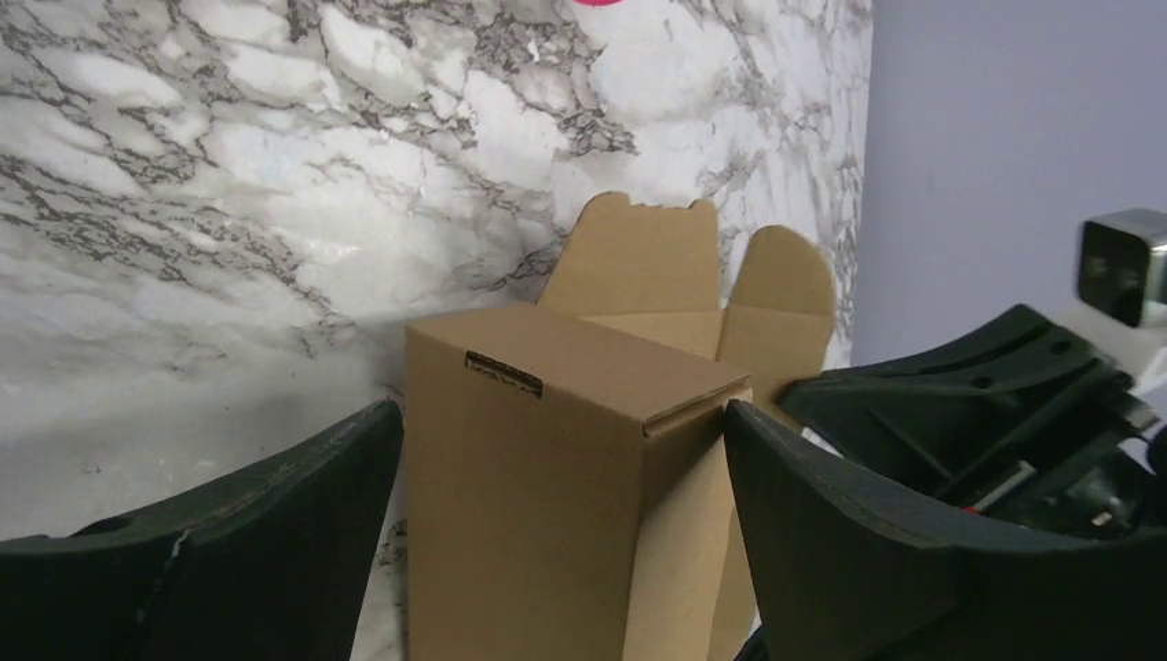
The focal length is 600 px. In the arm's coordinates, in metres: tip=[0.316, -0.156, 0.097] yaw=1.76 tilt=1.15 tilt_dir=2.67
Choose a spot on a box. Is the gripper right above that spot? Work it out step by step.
Box: pixel (569, 475)
Where the gripper would land: (560, 413)
Gap right in the picture ≈ -0.005 m
Gap up in the picture ≈ -0.013 m
Picture right, in the arm's axes = (cos(yaw), sin(yaw)) = (cos(1.76), sin(1.76)) = (-0.188, 0.982)
Picture up, in the arm's axes = (-sin(yaw), cos(yaw)) = (-0.982, -0.188)
Move = gap right × picture right + gap up × picture up = -0.005 × (-0.188, 0.982) + (-0.013) × (-0.982, -0.188) = (0.014, -0.002) m
Goal = tip + move = (0.316, -0.156) + (0.014, -0.002) = (0.330, -0.158) m
Length of the move = √(0.014² + (-0.002)²) = 0.014 m
Lined up (within 0.02 m)? 0.014 < 0.02, so yes
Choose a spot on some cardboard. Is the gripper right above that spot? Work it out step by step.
Cardboard: pixel (633, 281)
Where the gripper would land: (560, 413)
Gap right in the picture ≈ 0.081 m
Gap up in the picture ≈ 0.035 m
Picture right, in the arm's axes = (cos(yaw), sin(yaw)) = (cos(1.76), sin(1.76)) = (-0.188, 0.982)
Picture up, in the arm's axes = (-sin(yaw), cos(yaw)) = (-0.982, -0.188)
Move = gap right × picture right + gap up × picture up = 0.081 × (-0.188, 0.982) + 0.035 × (-0.982, -0.188) = (-0.050, 0.073) m
Goal = tip + move = (0.316, -0.156) + (-0.050, 0.073) = (0.266, -0.083) m
Length of the move = √((-0.050)² + 0.073²) = 0.088 m
Lined up (within 0.02 m)? 0.088 ≥ 0.02, so no
